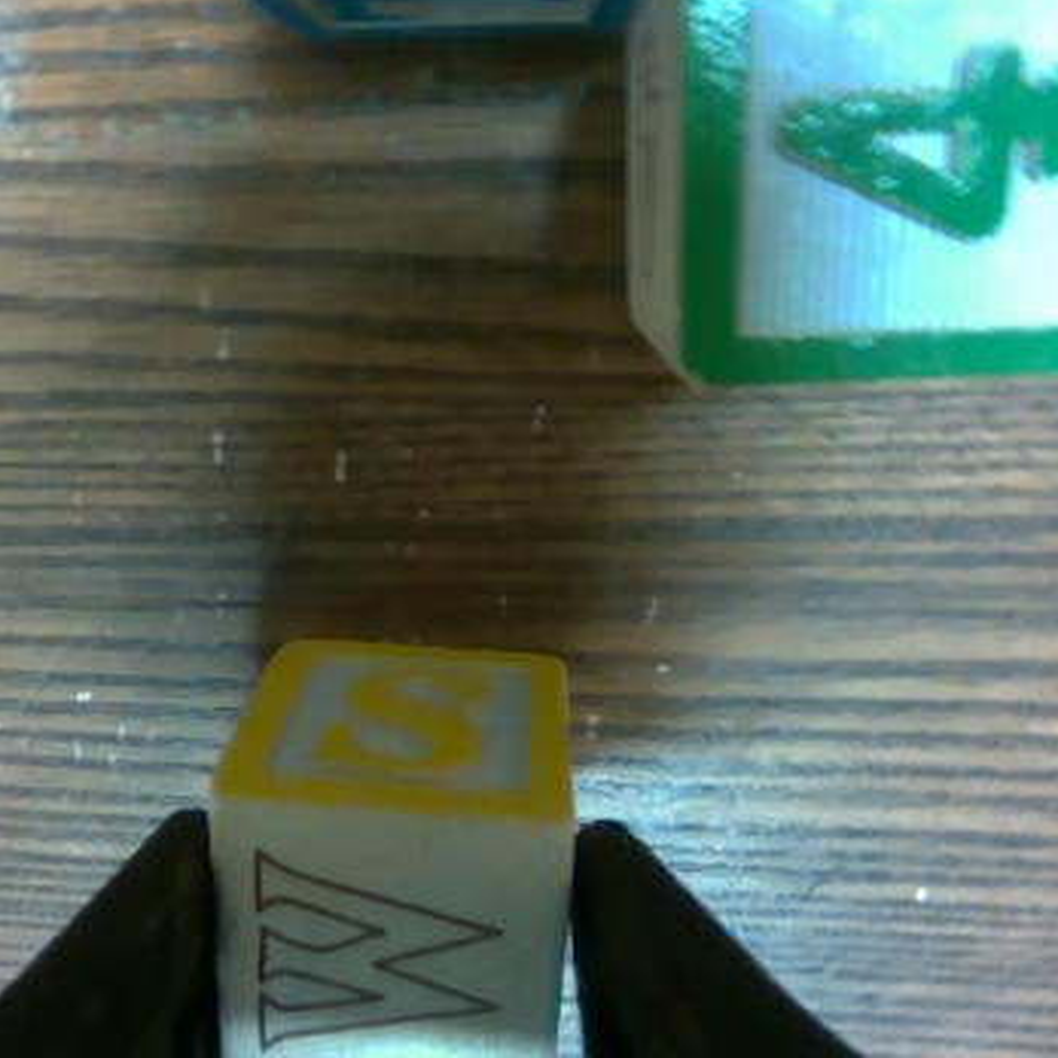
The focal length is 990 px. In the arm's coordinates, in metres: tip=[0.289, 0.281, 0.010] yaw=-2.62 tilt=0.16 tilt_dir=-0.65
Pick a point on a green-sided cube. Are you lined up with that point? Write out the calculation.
Green-sided cube: pixel (910, 117)
Spot straight below the gripper: (421, 868)
Error right in the picture: about 0.030 m
Error up in the picture: about 0.067 m
Picture right, in the arm's axes = (cos(yaw), sin(yaw)) = (cos(-2.62), sin(-2.62)) = (-0.867, -0.498)
Picture up, in the arm's axes = (-sin(yaw), cos(yaw)) = (0.498, -0.867)
Move = error right * picture right + error up * picture up = 0.030 * (-0.867, -0.498) + 0.067 * (0.498, -0.867) = (0.007, -0.073) m
Target = tip + move = (0.289, 0.281) + (0.007, -0.073) = (0.296, 0.208) m
Length of the move = sqrt(0.007^2 + (-0.073)^2) = 0.073 m
Lined up (within 0.02 m)? 0.073 >= 0.02, so no
